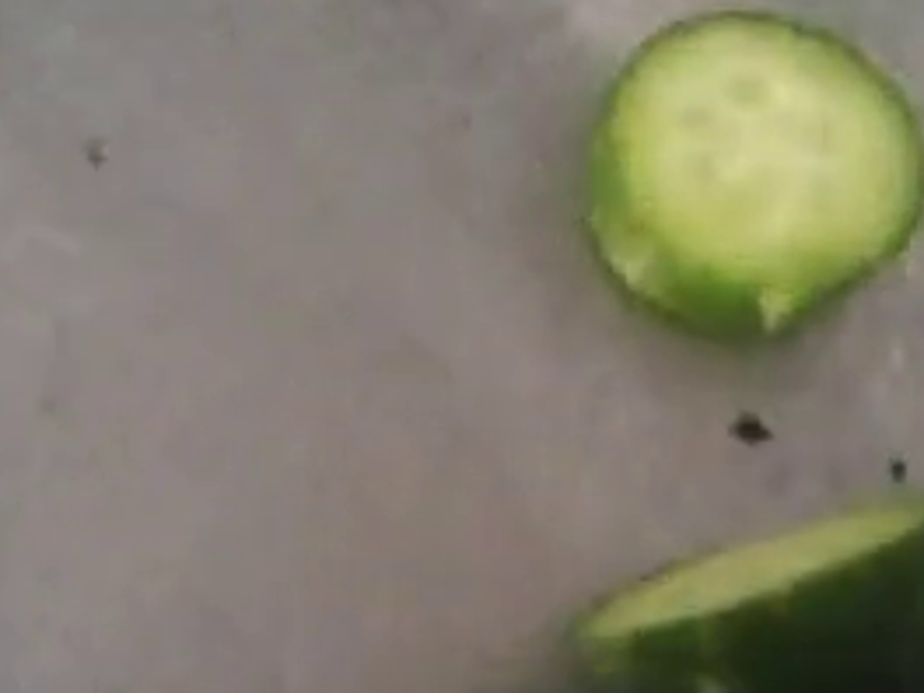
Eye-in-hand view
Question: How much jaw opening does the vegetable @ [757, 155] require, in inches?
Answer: Best guess: 1.1 inches.

